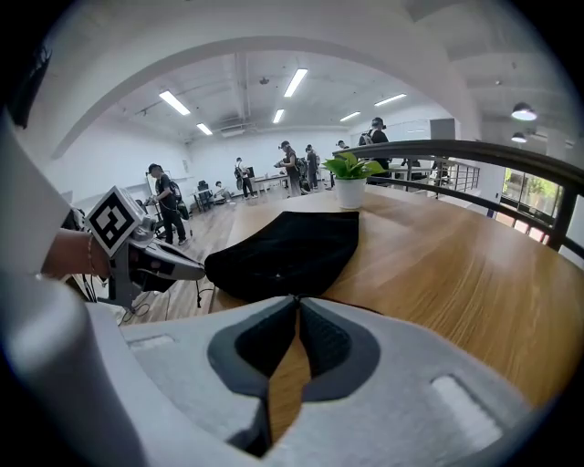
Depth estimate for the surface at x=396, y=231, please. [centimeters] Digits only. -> 26.9
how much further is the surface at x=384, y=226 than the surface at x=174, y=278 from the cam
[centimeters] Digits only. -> 13.7
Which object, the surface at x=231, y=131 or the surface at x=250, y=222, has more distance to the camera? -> surface at x=231, y=131
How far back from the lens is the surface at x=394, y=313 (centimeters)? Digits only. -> 12.0
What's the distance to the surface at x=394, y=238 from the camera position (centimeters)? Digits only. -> 24.6
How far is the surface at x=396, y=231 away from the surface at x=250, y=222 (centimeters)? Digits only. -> 42.3
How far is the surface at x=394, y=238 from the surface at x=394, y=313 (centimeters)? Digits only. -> 17.3
